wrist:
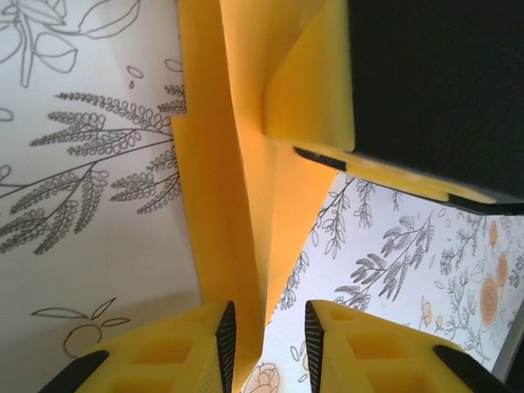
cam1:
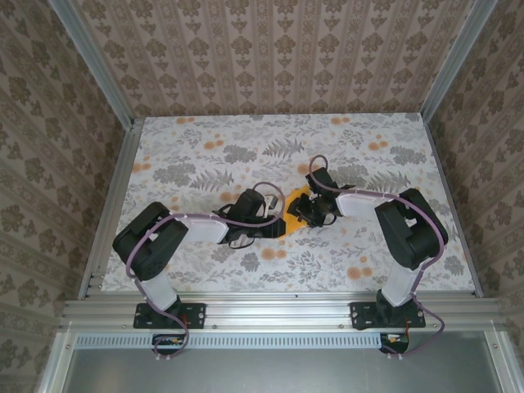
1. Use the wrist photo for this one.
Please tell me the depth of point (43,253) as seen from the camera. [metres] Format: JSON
{"result_m": 0.077}
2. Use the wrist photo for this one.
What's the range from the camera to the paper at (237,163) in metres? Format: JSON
{"result_m": 0.099}
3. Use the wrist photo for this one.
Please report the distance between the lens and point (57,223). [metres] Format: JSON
{"result_m": 0.079}
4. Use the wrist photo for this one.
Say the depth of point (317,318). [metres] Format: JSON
{"result_m": 0.076}
